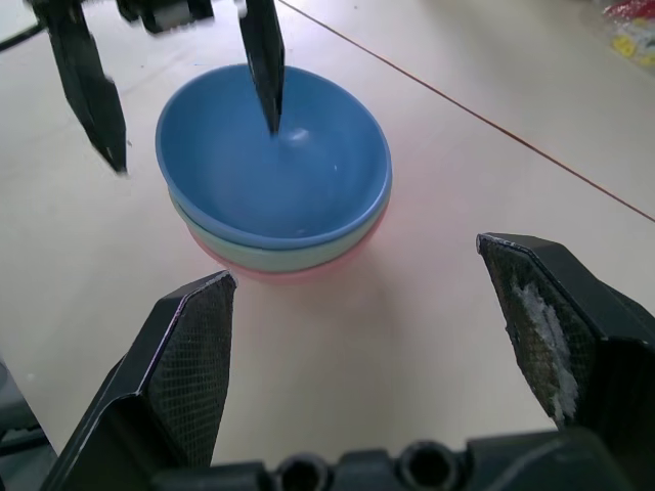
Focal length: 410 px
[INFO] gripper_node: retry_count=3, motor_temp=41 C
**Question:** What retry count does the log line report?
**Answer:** The log line reports a retry count of 3.

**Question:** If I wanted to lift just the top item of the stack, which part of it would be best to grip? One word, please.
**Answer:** Rim

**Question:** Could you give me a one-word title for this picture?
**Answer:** Bowls

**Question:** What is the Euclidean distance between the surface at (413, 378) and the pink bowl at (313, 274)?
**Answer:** 0.088 m.

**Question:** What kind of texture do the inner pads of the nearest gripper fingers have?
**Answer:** A fine grid-like mesh

